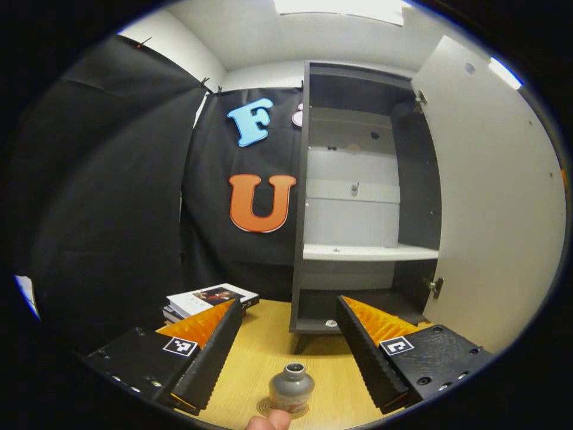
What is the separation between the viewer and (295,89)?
0.911 m

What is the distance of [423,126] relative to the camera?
0.393m

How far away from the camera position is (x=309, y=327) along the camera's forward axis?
364mm

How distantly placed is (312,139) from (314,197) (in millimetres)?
254

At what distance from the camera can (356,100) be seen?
0.555m

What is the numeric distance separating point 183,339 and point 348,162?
685 millimetres

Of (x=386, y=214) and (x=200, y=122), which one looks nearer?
(x=386, y=214)

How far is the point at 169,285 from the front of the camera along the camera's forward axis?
734 mm

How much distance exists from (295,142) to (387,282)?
0.803 metres

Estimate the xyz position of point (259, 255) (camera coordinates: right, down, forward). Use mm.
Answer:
(-118, 200, 802)

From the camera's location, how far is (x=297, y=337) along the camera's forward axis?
475mm

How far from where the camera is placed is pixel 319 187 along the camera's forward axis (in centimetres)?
62.9

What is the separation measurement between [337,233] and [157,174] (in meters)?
0.815

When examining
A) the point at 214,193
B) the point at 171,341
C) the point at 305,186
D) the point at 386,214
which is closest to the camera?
the point at 171,341

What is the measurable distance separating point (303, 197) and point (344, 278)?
401 mm

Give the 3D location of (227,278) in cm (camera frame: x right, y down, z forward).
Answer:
(-27.8, 33.8, 82.3)

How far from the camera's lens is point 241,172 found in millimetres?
867

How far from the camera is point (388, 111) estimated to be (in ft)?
1.926

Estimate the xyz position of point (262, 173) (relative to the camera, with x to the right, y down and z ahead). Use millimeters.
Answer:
(-112, -216, 855)

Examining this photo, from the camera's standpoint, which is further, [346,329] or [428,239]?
[428,239]

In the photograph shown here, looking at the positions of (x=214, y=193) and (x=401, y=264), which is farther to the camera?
(x=214, y=193)

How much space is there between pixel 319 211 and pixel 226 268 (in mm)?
525

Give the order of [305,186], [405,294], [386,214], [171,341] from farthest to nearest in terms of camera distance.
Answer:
[386,214] > [405,294] > [305,186] > [171,341]
